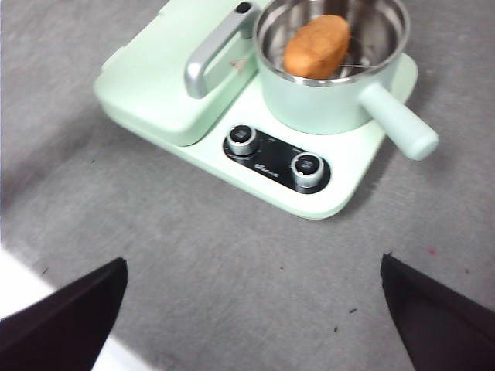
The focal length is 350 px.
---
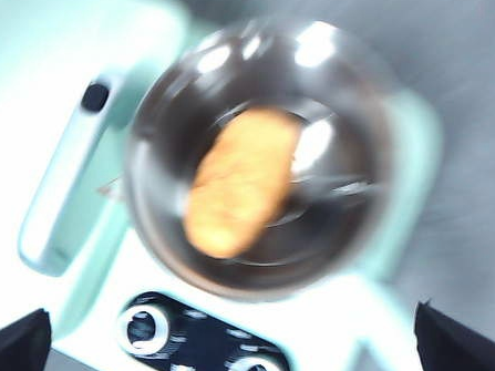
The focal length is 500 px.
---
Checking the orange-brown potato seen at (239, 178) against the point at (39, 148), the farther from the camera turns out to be the point at (39, 148).
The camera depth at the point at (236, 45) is 27.6 cm.
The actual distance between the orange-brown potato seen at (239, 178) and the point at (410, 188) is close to 13.8 cm.
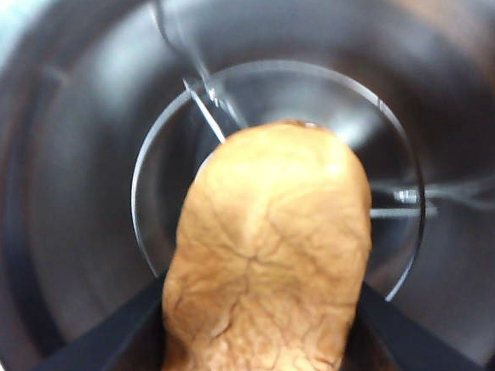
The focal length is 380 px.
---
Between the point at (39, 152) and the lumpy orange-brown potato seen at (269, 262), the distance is 9.4 cm.
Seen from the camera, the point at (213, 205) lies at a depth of 7.7 cm.
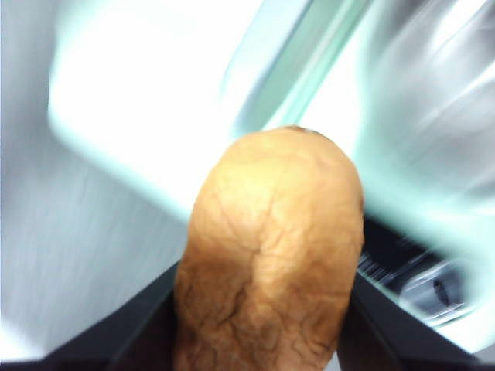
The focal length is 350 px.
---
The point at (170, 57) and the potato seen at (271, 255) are 17.8 cm apart.
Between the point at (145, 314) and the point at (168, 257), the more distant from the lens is the point at (168, 257).
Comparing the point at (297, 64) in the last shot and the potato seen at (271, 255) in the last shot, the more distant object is the point at (297, 64) in the last shot.
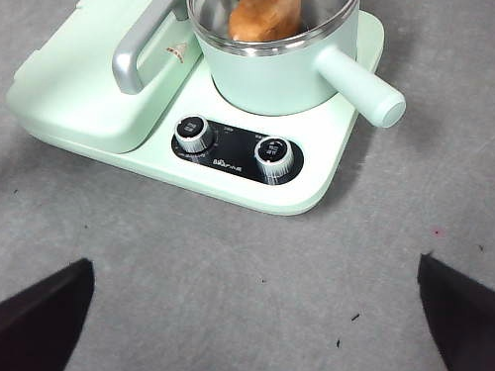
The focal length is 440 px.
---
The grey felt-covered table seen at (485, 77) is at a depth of 47.7 cm.
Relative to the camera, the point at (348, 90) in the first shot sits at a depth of 33.8 cm.
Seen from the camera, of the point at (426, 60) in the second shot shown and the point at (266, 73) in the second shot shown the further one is the point at (426, 60) in the second shot shown.
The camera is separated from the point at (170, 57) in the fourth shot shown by 21.8 cm.
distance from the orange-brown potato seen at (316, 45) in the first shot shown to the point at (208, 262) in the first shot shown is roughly 26.3 cm
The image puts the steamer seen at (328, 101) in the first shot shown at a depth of 35.0 cm.
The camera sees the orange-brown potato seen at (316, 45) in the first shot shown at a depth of 35.4 cm.
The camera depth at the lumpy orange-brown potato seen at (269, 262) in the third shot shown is 7.6 cm.
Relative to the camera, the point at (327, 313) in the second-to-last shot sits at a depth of 8.1 cm.
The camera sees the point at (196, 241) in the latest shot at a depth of 44.1 cm.
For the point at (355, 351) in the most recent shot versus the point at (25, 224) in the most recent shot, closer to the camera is the point at (355, 351) in the most recent shot.
